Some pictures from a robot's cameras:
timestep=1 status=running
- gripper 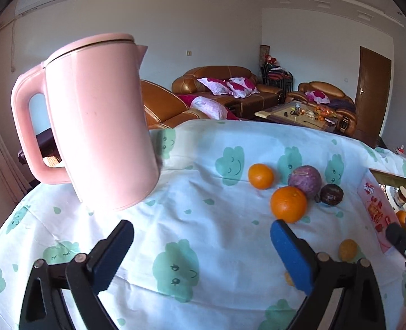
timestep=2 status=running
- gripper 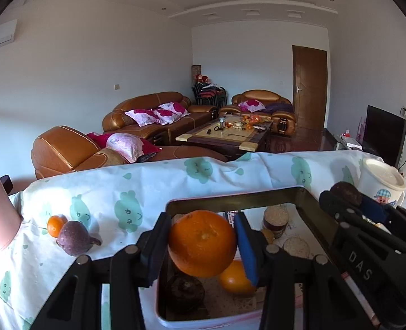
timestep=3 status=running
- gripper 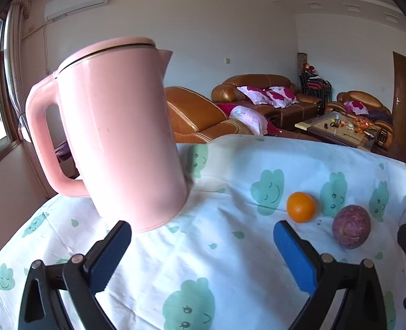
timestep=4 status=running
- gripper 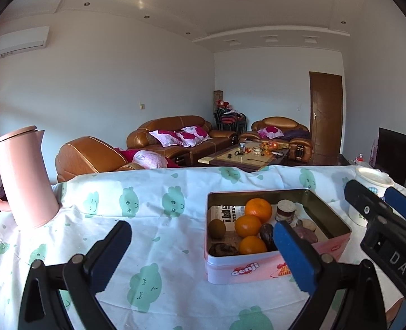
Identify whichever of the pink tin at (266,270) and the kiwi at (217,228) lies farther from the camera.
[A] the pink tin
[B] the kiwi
[B]
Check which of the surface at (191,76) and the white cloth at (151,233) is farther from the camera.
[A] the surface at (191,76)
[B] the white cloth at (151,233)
[A]
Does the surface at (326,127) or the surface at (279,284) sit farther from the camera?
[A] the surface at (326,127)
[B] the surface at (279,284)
[A]
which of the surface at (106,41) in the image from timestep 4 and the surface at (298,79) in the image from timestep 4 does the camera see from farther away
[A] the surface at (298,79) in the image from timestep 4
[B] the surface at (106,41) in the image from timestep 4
[A]
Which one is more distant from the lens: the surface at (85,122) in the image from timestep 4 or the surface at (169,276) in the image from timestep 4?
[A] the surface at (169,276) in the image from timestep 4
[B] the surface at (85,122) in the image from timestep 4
[B]
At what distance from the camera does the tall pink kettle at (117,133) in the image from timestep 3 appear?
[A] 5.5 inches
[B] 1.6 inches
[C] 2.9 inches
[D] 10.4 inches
[A]
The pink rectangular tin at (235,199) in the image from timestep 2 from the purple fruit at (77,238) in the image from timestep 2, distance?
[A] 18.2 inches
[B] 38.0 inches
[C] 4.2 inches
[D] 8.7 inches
[D]
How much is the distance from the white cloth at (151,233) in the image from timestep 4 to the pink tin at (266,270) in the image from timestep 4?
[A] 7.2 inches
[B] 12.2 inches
[A]
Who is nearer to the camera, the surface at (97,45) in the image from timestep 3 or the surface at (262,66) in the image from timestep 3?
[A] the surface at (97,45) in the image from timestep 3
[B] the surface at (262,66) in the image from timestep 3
[A]
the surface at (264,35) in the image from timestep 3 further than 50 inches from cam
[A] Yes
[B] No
[A]
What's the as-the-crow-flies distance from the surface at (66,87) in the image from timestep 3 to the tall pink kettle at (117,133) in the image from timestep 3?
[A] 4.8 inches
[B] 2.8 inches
[B]
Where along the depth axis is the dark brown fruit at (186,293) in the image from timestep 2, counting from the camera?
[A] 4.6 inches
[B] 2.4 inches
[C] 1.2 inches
[A]
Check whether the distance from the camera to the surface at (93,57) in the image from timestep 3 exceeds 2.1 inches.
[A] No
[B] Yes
[B]
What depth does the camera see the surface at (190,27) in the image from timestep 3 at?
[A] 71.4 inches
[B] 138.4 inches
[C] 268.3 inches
[A]
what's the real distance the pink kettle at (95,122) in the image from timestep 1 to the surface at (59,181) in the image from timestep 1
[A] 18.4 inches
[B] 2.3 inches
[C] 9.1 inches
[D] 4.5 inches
[D]
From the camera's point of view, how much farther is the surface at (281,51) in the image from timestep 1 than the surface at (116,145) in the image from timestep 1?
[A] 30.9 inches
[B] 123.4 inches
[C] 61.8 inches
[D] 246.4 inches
[B]
